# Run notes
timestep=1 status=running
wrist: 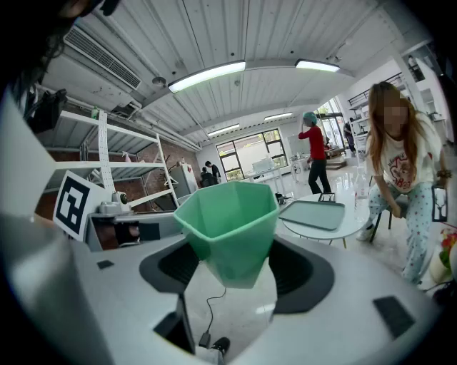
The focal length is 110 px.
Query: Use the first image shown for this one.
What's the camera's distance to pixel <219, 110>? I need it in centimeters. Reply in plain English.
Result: The distance between the lens and pixel <219, 110> is 293 cm.
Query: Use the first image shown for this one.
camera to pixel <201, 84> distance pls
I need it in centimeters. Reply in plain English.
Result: The depth at pixel <201, 84> is 171 cm.
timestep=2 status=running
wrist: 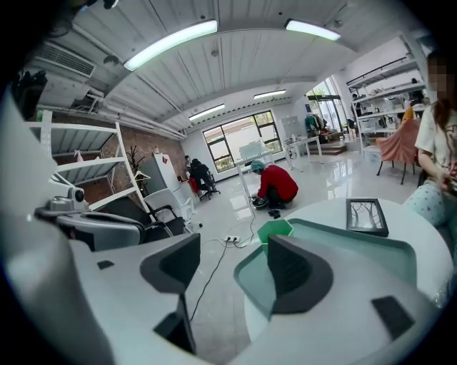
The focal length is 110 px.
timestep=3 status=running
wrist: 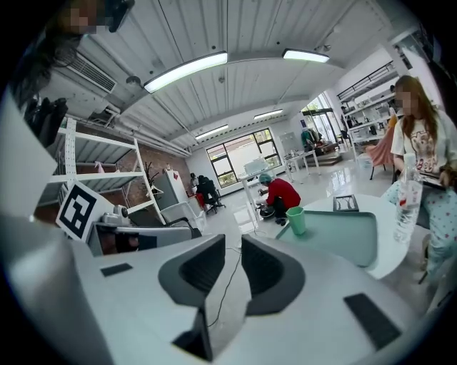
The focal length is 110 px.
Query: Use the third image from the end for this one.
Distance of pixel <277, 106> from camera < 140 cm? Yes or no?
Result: no
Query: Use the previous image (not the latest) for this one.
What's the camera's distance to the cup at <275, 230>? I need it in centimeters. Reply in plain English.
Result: Looking through the camera, the cup at <275, 230> is about 21 cm away.
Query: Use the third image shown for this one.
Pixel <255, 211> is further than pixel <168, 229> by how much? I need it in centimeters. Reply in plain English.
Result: The additional distance from the camera to pixel <255, 211>, beyond pixel <168, 229>, is 218 cm.
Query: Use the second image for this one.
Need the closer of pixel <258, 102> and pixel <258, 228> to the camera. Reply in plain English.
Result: Between pixel <258, 102> and pixel <258, 228>, the one closer to the camera is pixel <258, 228>.
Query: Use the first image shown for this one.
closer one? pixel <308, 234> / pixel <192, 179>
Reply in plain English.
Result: For pixel <308, 234> versus pixel <192, 179>, closer to the camera is pixel <308, 234>.
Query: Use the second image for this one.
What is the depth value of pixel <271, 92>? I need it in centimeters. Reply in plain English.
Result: In camera coordinates, pixel <271, 92> has a depth of 275 cm.
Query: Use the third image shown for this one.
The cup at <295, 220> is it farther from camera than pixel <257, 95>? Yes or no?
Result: no
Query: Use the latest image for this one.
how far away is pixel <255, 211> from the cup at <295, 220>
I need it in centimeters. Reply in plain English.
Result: Measured in 3D, the distance from the cup at <295, 220> to pixel <255, 211> is 206 cm.
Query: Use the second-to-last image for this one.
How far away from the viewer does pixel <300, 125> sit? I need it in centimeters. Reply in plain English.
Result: Pixel <300, 125> appears at a camera distance of 417 cm.
